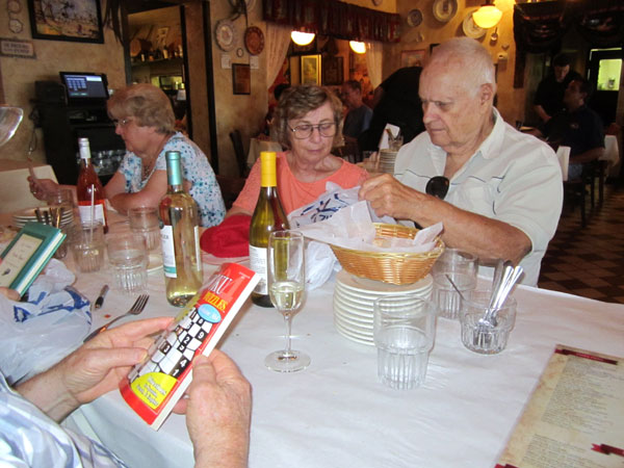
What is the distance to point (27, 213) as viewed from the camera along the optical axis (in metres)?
2.05

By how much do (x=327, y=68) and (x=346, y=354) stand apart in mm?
10542

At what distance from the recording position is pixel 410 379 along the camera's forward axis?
90cm

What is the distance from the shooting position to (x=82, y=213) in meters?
1.84

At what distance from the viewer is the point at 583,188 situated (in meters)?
5.67

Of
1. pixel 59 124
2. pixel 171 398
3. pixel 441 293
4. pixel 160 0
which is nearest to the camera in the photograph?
pixel 171 398

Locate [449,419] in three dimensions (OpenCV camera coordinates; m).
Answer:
(0.24, 0.33, 0.81)

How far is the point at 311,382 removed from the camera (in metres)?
0.93

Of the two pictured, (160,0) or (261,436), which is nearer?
(261,436)

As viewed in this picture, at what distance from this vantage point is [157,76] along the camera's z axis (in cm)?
908

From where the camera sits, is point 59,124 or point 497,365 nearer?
point 497,365

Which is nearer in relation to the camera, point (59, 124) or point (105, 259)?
point (105, 259)

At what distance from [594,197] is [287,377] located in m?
7.76

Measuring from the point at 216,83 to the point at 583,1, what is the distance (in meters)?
6.57

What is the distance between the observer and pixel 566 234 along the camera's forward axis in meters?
5.38

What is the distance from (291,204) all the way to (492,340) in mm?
1493

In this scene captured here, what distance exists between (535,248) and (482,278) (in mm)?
307

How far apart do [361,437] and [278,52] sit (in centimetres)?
778

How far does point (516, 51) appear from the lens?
350 inches

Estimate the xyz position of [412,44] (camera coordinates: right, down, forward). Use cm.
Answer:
(211, -400, 965)

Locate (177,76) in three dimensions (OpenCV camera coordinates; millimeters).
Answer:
(-2599, -3040, 8836)

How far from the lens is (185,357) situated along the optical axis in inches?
30.5

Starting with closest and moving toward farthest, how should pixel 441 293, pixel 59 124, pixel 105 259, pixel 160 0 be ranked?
pixel 441 293 < pixel 105 259 < pixel 59 124 < pixel 160 0
